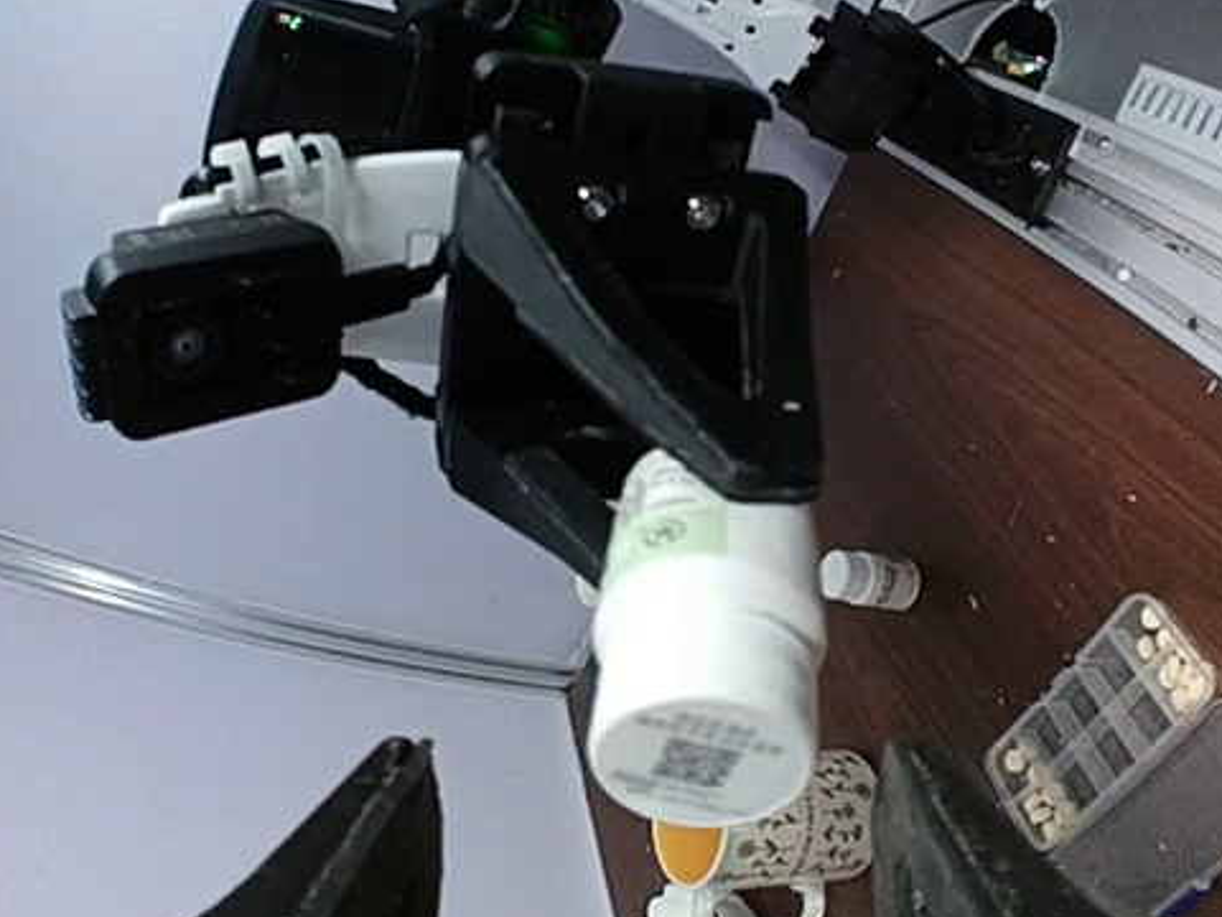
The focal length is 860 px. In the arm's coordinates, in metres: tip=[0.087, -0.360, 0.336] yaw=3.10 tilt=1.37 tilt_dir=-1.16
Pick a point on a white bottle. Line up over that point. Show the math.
White bottle: at (709, 625)
Going straight down, the gripper lands at: (658, 787)
Offset right in the picture ≈ 0.017 m
Offset up in the picture ≈ 0.015 m
Picture right, in the arm's axes = (cos(yaw), sin(yaw)) = (cos(3.10), sin(3.10)) = (-0.999, 0.042)
Picture up, in the arm's axes = (-sin(yaw), cos(yaw)) = (-0.042, -0.999)
Move = offset right * picture right + offset up * picture up = 0.017 * (-0.999, 0.042) + 0.015 * (-0.042, -0.999) = (-0.018, -0.014) m
New position = tip + move = (0.087, -0.360) + (-0.018, -0.014) = (0.069, -0.374) m
Distance to move = sqrt((-0.018)^2 + (-0.014)^2) = 0.023 m
Lined up to begin with (within 0.02 m)? 0.023 >= 0.02, so no
